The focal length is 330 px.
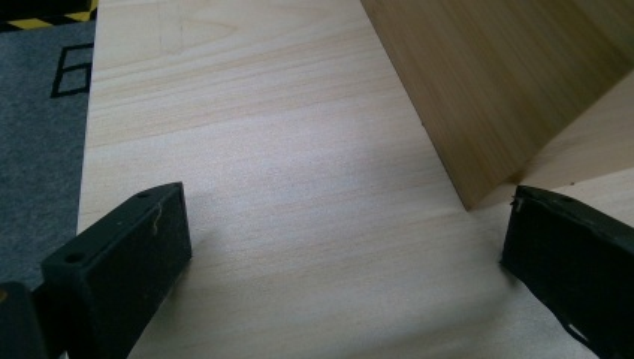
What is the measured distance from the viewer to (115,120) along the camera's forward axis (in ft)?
0.377

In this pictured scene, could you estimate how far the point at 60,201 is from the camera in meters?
0.551

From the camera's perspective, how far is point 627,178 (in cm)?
10.3

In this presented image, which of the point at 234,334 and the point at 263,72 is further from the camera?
the point at 263,72

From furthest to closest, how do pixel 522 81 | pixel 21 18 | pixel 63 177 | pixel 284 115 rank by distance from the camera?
pixel 21 18 → pixel 63 177 → pixel 284 115 → pixel 522 81

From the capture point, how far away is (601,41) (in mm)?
50

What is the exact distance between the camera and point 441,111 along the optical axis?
9.9cm

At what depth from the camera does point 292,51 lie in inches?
5.12

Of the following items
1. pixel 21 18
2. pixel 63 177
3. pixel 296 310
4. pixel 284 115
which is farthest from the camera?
pixel 21 18

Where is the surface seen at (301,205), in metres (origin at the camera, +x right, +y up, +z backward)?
(-0.005, -0.008, -0.100)

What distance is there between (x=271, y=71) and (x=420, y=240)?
0.271 ft

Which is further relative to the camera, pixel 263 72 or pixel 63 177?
pixel 63 177

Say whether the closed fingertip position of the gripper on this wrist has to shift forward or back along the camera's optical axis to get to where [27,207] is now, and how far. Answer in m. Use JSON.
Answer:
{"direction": "forward", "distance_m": 0.433}

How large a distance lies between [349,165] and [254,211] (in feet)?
0.110

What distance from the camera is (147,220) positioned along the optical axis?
2.59 inches

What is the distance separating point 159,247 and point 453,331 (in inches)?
2.96

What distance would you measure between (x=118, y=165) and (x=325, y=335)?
0.277ft

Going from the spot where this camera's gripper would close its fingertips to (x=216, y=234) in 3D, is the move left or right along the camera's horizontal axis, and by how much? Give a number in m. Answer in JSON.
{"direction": "left", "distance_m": 0.040}

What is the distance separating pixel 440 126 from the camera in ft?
0.333

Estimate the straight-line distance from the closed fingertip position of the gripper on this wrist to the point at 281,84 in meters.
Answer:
0.050

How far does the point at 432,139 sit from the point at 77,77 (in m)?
0.814

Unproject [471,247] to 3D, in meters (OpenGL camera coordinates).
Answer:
(0.045, -0.020, -0.093)

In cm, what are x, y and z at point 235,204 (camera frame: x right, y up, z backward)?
(-2.5, -0.8, -10.0)

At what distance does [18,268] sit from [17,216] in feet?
0.309

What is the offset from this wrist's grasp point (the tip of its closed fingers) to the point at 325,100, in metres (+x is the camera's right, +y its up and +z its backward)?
(-0.007, 0.036, -0.005)

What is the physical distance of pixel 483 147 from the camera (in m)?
0.084
